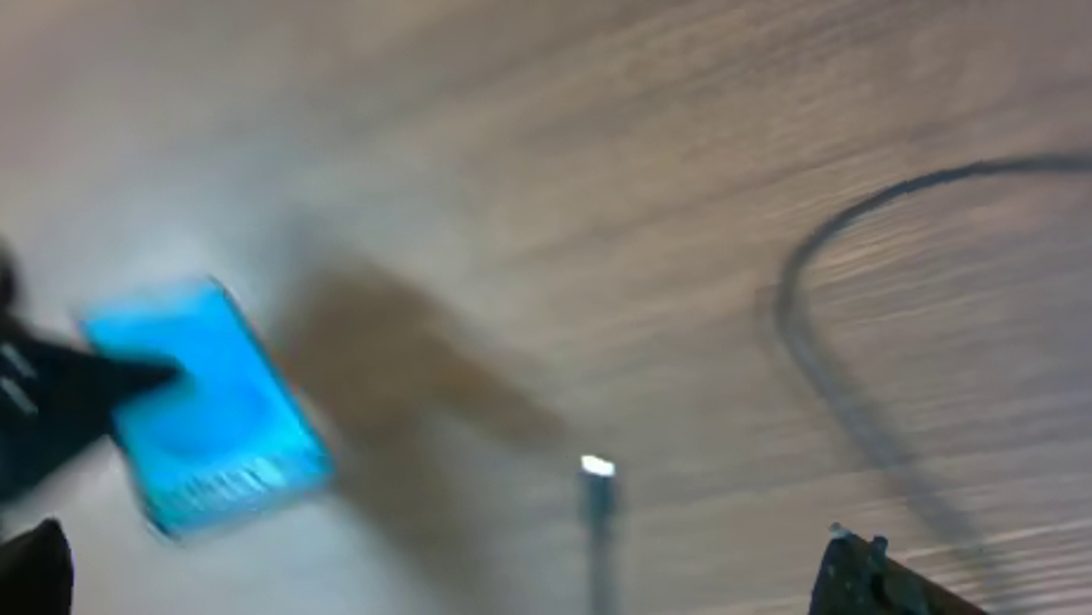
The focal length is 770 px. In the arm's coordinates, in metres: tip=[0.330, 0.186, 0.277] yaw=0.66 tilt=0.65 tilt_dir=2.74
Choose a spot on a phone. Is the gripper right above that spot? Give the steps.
Phone: at (207, 435)
Going straight down, the gripper lands at: (661, 440)
Gap right in the image ≈ -0.169 m
Gap up in the image ≈ 0.004 m
Image right, in the arm's axes = (cos(yaw), sin(yaw)) = (cos(0.66), sin(0.66)) = (0.790, 0.613)
Image up, in the arm's axes = (-sin(yaw), cos(yaw)) = (-0.613, 0.790)
Move = gap right * image right + gap up * image up = -0.169 * (0.790, 0.613) + 0.004 * (-0.613, 0.790) = (-0.136, -0.100) m
Goal = tip + move = (0.330, 0.186) + (-0.136, -0.100) = (0.194, 0.086) m
Length of the move = sqrt((-0.136)^2 + (-0.100)^2) = 0.169 m
Lined up (within 0.02 m)? 0.169 >= 0.02, so no
